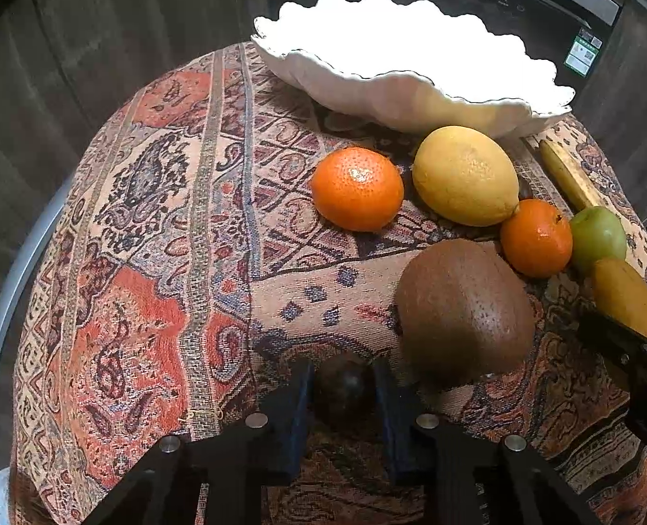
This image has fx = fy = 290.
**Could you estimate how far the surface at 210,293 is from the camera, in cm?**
14.2

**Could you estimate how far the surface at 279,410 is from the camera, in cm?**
8.0

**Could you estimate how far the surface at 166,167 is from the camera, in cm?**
19.1

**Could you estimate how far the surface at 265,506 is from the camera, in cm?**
9.2

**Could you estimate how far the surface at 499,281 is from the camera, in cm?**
9.8

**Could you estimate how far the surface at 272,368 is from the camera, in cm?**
12.3

